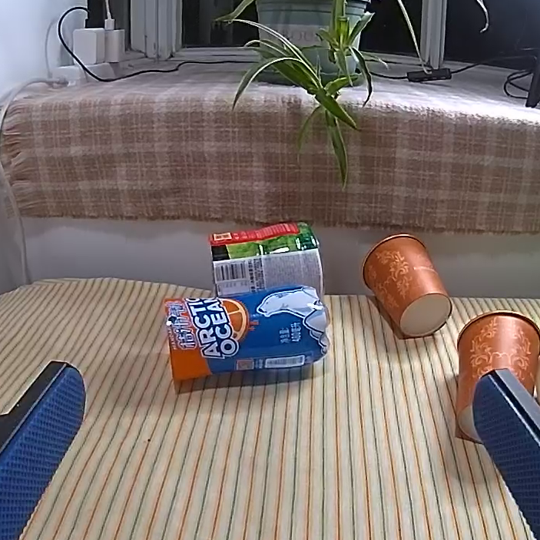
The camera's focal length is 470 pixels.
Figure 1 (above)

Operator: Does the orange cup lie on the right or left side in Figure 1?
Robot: right
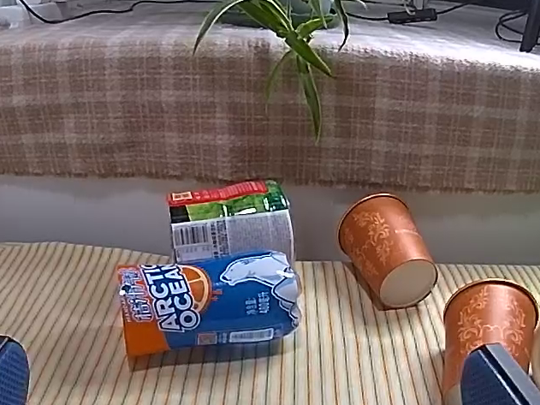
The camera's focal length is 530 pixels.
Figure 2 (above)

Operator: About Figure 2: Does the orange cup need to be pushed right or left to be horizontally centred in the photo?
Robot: left
